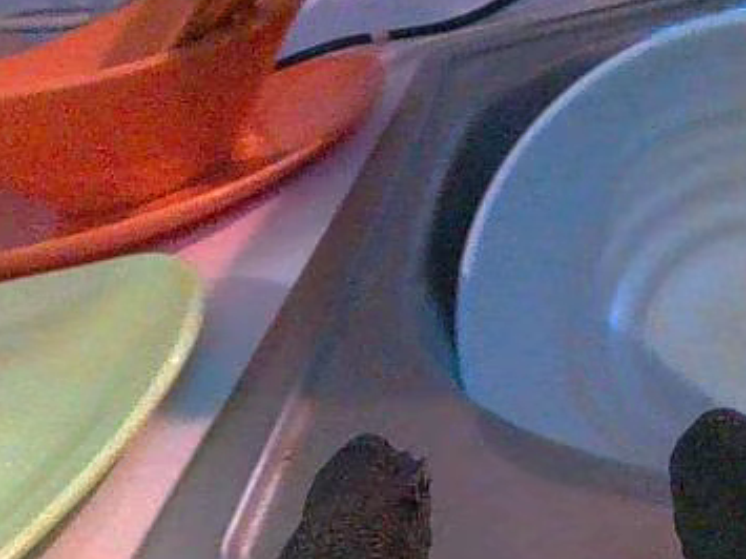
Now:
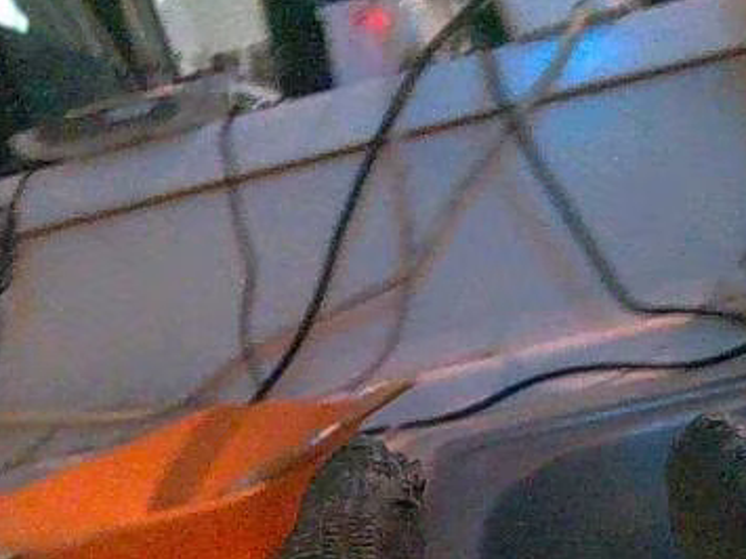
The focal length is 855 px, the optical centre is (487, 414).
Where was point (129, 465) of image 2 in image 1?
[50, 66]
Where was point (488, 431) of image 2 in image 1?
[489, 35]
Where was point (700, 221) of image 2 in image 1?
out of view
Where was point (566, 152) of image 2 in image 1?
out of view
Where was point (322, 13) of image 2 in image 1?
out of view
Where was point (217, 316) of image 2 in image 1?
out of view
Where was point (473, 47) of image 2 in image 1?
out of view
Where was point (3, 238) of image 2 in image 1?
out of view
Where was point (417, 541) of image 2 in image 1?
on the gripper
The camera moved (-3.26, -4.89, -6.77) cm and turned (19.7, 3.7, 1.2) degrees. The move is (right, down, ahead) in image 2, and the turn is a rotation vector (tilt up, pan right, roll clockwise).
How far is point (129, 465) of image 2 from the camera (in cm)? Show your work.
In image 1: (50, 66)
Lens distortion: small
With the camera's turn undone = (50, 66) rotated by (-19.7, -3.7, -1.2) degrees = (9, 381)
Disparity in x = 9 - 129 = -120 px
Pixels from centre = 9 - 487 = -478 px
Depth = (focal length * move right - pixels from centre * move ahead) / disparity = (855 * (-3.26) - (-478) * (-6.77)) / (-120) = (-2787.3 - 3236.06) / (-120) = -6023.36 / (-120) = 50.2 cm
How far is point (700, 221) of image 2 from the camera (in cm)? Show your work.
In image 1: out of view, so can't triangulate
Depth by eye: about 56.9 cm
